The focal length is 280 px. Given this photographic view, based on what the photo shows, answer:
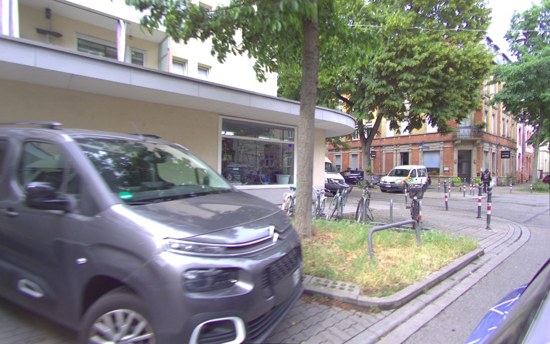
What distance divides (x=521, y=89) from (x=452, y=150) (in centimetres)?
700

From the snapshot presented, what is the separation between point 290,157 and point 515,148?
36095 mm

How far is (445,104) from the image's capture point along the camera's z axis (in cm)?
1650

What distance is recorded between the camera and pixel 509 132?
107 ft

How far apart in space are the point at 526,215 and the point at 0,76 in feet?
46.9

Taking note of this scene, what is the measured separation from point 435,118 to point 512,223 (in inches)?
433

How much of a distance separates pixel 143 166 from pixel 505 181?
36.3 m

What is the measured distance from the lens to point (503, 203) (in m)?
12.4

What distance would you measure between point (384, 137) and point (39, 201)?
35.5 m

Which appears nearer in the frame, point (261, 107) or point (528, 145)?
point (261, 107)

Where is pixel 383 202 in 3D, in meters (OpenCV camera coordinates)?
(5.03, 1.45, 12.74)

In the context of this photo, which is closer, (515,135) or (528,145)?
(515,135)

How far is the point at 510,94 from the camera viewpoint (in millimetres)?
21084

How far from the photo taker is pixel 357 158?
3696 centimetres

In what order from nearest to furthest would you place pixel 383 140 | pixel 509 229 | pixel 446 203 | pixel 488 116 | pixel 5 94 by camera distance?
pixel 5 94 < pixel 509 229 < pixel 446 203 < pixel 488 116 < pixel 383 140

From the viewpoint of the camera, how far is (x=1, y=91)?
231 inches

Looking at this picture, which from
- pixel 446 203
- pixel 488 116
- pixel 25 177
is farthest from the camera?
pixel 488 116

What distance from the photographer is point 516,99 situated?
21134 mm

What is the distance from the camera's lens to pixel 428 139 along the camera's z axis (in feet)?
94.2

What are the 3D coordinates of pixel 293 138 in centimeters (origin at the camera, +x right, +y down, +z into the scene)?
(86, -115, 1125)

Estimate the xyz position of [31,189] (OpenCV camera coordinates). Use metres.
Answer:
(-2.06, 0.17, 2.45)

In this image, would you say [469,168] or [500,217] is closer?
[500,217]

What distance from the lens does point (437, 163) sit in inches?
1105
